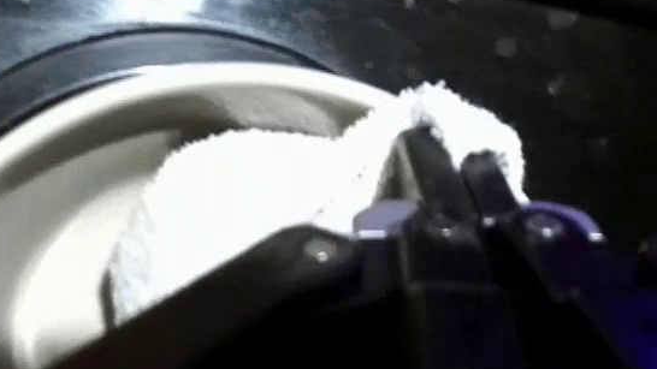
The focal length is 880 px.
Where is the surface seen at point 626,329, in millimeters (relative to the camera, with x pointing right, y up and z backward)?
(32, -16, -101)

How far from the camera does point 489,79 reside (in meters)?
0.279

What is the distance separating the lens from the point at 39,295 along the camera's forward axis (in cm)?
23.8

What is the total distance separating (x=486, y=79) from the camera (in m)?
0.279

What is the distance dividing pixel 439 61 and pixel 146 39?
0.298ft

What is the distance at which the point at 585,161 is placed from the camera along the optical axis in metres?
0.287

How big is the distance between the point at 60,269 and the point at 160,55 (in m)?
0.067

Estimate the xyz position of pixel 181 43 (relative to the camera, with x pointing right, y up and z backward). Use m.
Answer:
(-0.044, 0.042, -0.256)

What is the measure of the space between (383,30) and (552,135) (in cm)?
6.4

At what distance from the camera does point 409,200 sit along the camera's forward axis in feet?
0.491

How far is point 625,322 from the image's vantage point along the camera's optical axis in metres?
0.102

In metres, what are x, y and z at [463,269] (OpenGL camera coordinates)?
(0.017, -0.011, -0.118)

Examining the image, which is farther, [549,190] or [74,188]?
[549,190]

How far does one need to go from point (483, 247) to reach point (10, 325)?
0.498ft

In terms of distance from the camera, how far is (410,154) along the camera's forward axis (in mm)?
158

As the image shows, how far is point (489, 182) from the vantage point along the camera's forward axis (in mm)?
146

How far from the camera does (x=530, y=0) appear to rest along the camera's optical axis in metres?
0.280

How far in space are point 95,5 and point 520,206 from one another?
156mm

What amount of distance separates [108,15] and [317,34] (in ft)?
0.205
